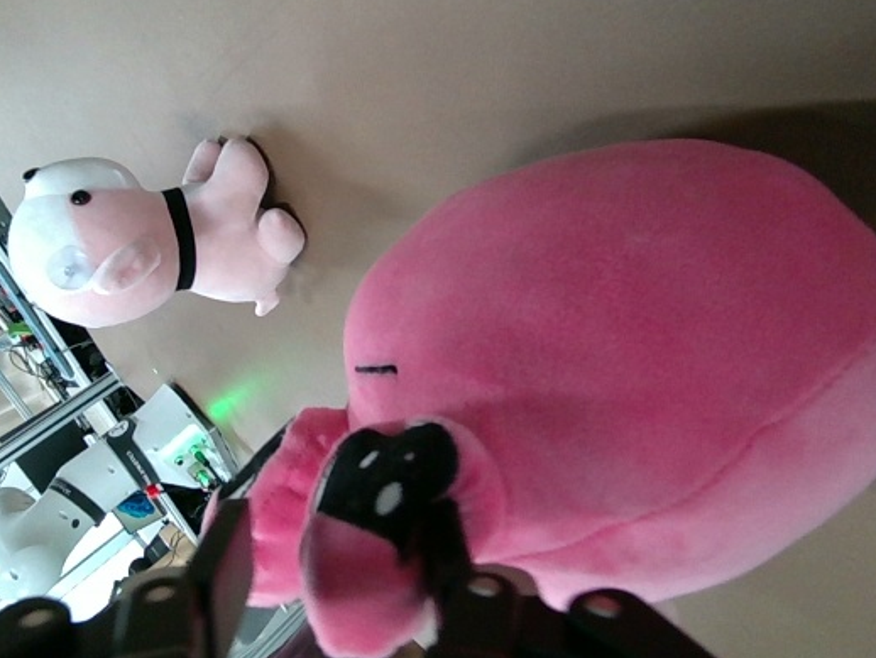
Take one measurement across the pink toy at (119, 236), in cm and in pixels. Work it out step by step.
Actual size ~ 18.5 cm
Endpoints: (8, 245), (296, 222)
Apparent size = sqrt((296 - 8)**2 + (245 - 222)**2) = 289 px
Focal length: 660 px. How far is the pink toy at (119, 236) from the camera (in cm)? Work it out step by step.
Depth = focal length * actual size / apparent size = 660 * 18.5 / 289 = 42.2 cm
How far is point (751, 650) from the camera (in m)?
0.370
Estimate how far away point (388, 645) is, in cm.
13.1
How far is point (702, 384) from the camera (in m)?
0.139
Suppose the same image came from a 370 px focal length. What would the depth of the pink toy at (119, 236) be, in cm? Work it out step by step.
Depth = focal length * actual size / apparent size = 370 * 18.5 / 289 = 23.7 cm
